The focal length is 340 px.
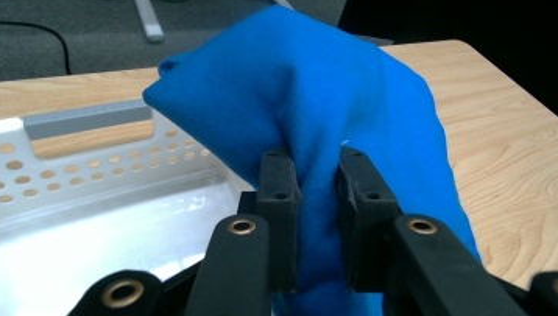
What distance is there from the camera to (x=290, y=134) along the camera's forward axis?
10.1 cm

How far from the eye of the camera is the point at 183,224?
285 millimetres

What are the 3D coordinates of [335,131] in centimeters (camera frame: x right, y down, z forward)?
(1.7, -0.8, 10.0)

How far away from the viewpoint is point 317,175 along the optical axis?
95 mm

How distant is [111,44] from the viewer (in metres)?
1.35

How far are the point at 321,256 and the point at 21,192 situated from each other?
0.25 m

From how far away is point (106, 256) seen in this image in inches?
9.97

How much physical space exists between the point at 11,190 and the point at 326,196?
24.6 centimetres

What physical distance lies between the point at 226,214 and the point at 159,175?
2.67 inches

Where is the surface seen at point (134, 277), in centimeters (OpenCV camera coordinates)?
(-2.6, 2.1, 6.0)

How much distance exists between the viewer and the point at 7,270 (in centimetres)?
23.1

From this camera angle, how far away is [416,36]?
1.23 metres

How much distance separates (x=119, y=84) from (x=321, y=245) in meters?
0.35

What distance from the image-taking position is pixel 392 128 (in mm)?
136

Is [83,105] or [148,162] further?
[83,105]

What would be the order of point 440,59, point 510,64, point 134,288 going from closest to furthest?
point 134,288 < point 440,59 < point 510,64

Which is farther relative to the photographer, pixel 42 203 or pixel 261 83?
pixel 42 203

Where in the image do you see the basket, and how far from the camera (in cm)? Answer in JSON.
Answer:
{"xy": [64, 172], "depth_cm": 24.7}
